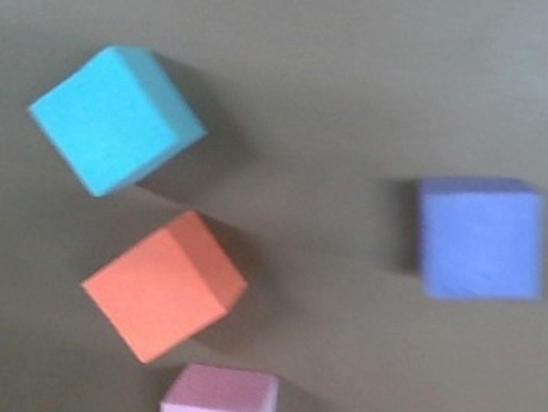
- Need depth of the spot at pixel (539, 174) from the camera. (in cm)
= 43
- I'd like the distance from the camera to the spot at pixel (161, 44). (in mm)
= 460
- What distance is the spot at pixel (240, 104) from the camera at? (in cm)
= 46
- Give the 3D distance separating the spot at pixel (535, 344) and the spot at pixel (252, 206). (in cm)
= 20
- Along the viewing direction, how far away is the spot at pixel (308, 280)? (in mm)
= 469
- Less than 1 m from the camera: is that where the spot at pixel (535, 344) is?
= Yep
